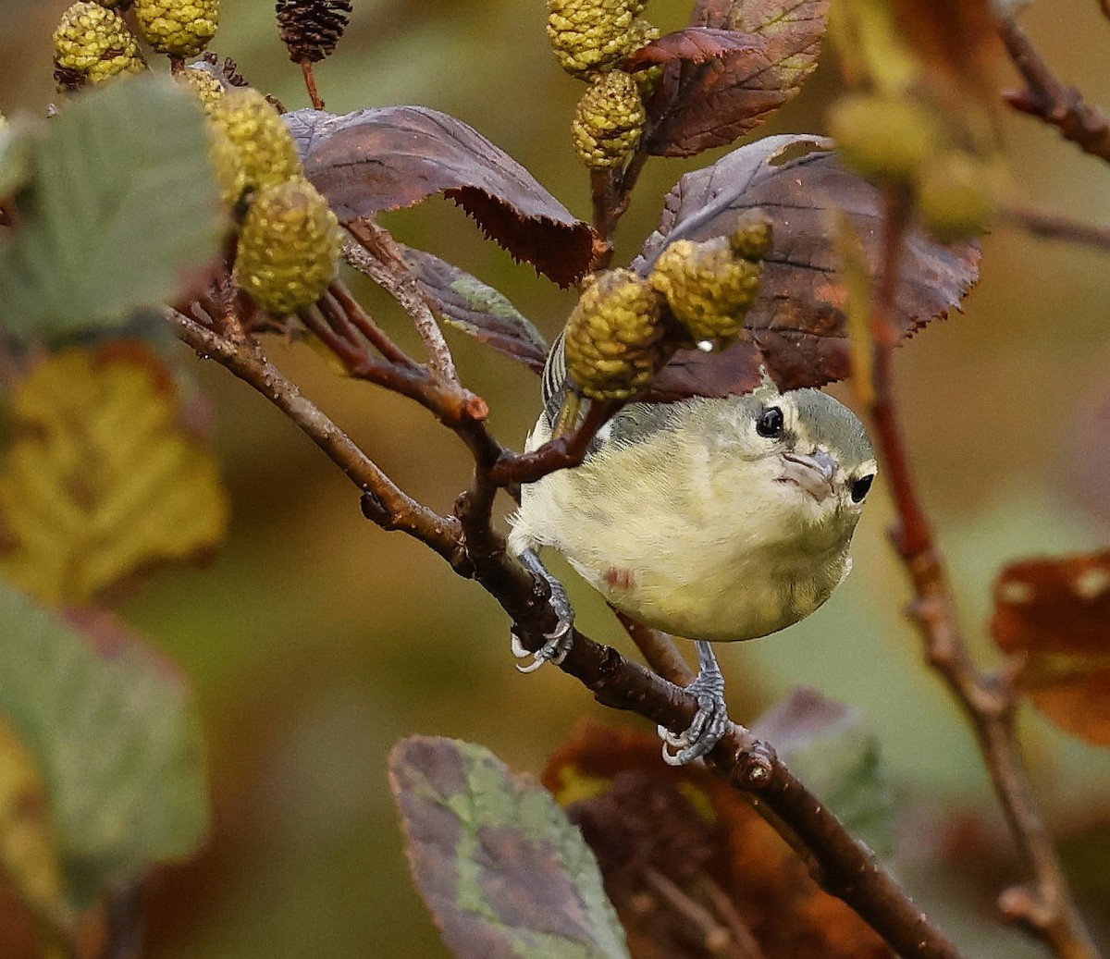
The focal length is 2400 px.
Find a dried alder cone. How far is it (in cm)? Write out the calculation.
Pixel: (288, 248)
Edge pixels: (277, 315), (300, 178)
Size in the image = sqrt((300 - 277)**2 + (315 - 178)**2) = 139 px
Actual size ~ 1.6 cm
Distance from the camera = focal length * actual size / size in the image = 2400 * 1.6 / 139 = 27.6 cm
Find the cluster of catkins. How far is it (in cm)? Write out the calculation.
Pixel: (664, 311)
Edge pixels: (568, 373), (770, 239)
Size in the image = sqrt((770 - 568)**2 + (373 - 239)**2) = 242 px
Actual size ~ 2.8 cm
Distance from the camera = focal length * actual size / size in the image = 2400 * 2.8 / 242 = 27.8 cm
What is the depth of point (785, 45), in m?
0.398
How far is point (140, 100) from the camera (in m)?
0.265
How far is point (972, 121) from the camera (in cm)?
24.3
